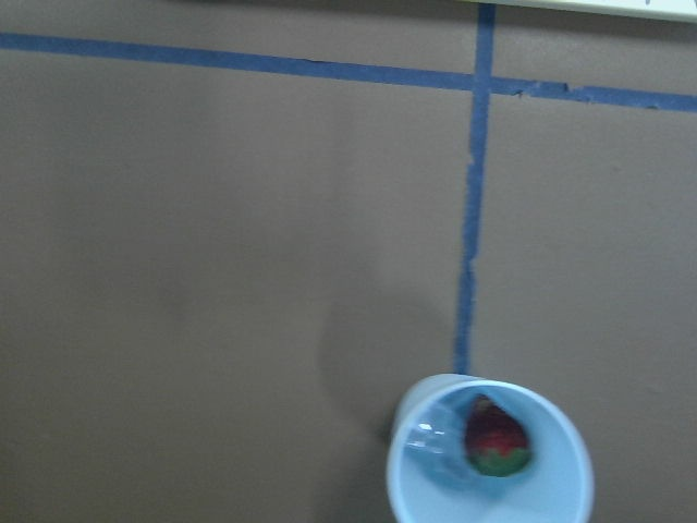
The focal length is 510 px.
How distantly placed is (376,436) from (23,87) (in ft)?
0.943

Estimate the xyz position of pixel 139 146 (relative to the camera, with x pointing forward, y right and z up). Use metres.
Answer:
(0.293, -0.121, 0.068)

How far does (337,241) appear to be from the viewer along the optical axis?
28.7 cm

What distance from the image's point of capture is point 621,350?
28.1 cm

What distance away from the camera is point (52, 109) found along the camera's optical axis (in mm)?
295

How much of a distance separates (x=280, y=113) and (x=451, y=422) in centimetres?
19.7

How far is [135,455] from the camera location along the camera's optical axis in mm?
283

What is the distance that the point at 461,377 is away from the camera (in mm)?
276

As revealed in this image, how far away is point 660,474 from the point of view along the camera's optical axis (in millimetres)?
276

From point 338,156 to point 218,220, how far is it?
0.078 metres

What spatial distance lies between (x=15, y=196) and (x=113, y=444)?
15.3 cm

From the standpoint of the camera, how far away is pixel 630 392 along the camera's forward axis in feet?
0.916

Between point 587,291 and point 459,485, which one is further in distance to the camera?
point 587,291

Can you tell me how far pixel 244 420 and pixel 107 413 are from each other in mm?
78

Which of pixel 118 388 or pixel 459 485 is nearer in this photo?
pixel 459 485

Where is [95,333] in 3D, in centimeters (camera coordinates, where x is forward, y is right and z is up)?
(28.7, -14.4, -3.9)

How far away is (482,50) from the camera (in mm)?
291

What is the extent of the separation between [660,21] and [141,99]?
30.3 cm

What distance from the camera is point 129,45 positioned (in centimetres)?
29.6

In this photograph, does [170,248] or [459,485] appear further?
[170,248]

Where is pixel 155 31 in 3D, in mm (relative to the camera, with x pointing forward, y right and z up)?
(296, -114, 137)
